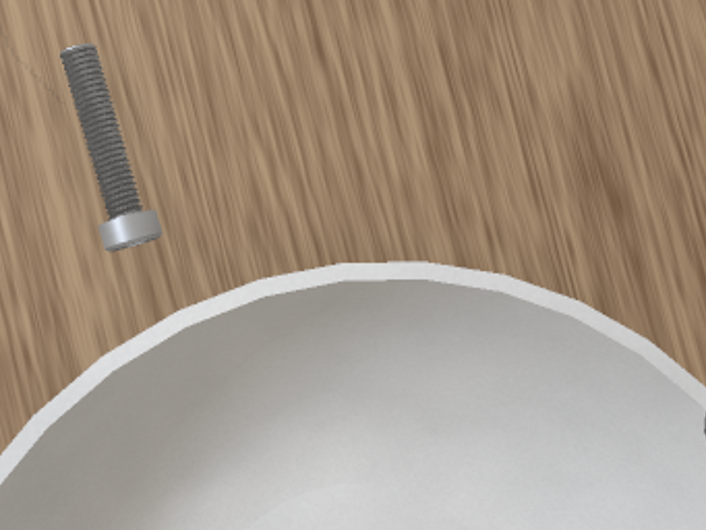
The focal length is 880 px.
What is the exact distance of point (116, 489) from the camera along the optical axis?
0.557 feet

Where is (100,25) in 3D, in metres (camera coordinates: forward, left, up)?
(0.188, 0.056, 0.053)

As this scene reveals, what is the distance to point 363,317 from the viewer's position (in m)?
0.164

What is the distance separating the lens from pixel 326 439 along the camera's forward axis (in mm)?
190

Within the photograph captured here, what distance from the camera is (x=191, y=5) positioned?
19.1 cm

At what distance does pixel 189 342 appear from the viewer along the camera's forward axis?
0.497 feet

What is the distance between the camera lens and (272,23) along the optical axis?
0.194 meters

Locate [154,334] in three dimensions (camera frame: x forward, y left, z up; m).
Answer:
(0.145, 0.033, -0.011)

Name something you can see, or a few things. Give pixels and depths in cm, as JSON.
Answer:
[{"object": "bowl", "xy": [353, 516], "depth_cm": 19.2}, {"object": "bolt", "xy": [108, 152], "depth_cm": 17.9}]

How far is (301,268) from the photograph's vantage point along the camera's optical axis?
0.195 m

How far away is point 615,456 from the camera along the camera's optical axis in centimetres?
18.0
